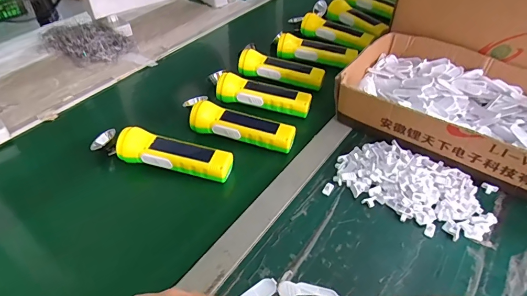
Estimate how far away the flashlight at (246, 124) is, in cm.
58.7
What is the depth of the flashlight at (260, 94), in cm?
65.4
